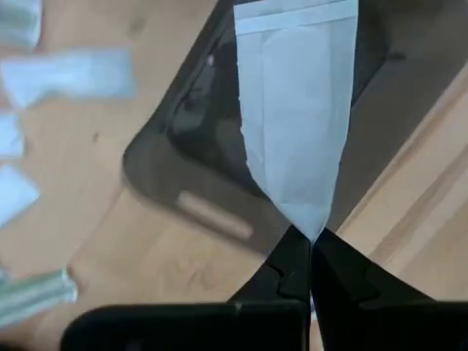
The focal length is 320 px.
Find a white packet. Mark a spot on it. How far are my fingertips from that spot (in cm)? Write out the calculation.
Where the fingertips would meet: pixel (304, 233), depth ≈ 11.0 cm
White packet: pixel (90, 73), depth ≈ 22.7 cm
Ahead = object depth - fingertip depth = 22.7 - 11.0 = 11.7 cm
Right of the fingertips ≈ -14.4 cm
Down from the fingertips ≈ -9.5 cm
Straight-line distance = sqrt(ahead^2 + right^2 + down^2) = sqrt(11.7^2 + (-14.4)^2 + (-9.5)^2) = 20.8 cm
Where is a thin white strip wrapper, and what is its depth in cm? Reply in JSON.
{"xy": [20, 298], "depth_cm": 28.1}
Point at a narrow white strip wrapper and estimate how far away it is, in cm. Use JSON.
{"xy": [5, 193], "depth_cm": 24.7}
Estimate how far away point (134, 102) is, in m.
0.239
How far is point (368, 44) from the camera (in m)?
0.250
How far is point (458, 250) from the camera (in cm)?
34.1
